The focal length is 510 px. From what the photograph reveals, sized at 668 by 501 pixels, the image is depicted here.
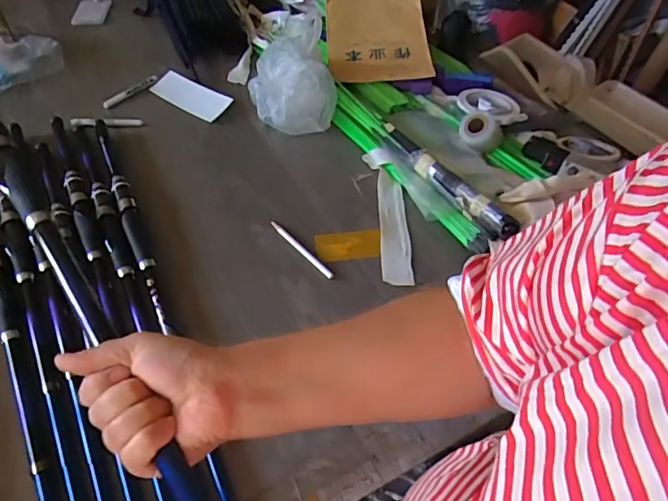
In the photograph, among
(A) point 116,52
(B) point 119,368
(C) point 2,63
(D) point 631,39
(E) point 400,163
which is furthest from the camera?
(D) point 631,39

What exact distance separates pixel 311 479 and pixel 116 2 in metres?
1.143

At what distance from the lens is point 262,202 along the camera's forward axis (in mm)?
754

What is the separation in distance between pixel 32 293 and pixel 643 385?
2.077 ft

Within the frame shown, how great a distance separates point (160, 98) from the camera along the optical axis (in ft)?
3.062

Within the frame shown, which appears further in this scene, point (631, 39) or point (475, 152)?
point (631, 39)

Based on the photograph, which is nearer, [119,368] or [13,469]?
[119,368]

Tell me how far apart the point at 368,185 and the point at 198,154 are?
0.284 metres

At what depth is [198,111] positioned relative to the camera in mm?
893

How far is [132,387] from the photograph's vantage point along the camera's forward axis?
0.307 m

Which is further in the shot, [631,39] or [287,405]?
[631,39]

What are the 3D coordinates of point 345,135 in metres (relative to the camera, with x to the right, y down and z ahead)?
(0.019, -0.197, 0.868)

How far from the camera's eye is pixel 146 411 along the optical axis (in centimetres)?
30.0

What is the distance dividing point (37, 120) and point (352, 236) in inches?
24.47

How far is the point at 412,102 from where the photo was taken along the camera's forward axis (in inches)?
35.46

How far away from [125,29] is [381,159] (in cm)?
67.9

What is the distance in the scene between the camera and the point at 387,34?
1.175m

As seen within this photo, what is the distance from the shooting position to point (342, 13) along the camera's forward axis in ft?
3.313

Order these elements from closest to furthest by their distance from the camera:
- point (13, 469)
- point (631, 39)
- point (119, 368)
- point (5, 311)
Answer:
point (119, 368)
point (13, 469)
point (5, 311)
point (631, 39)

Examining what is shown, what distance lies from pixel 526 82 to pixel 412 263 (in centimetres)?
88.8

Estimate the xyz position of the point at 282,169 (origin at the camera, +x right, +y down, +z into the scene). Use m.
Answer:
(-0.083, -0.130, 0.810)

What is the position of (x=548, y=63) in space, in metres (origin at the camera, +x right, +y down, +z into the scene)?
(0.602, -0.525, 1.466)

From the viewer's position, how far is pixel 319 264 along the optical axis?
0.673 meters
